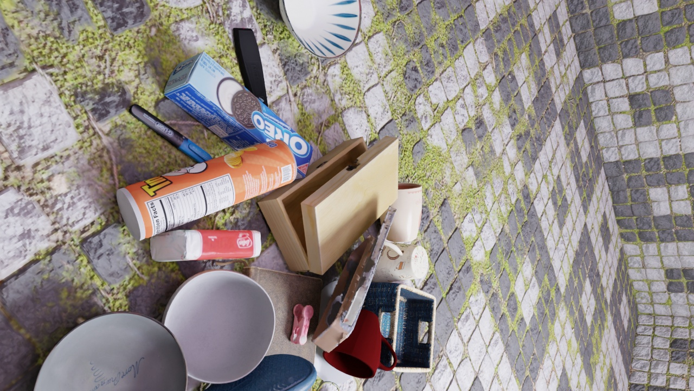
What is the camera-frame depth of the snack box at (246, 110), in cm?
69.4
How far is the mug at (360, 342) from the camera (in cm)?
79.0
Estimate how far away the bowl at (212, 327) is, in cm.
61.4
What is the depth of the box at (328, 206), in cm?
80.1
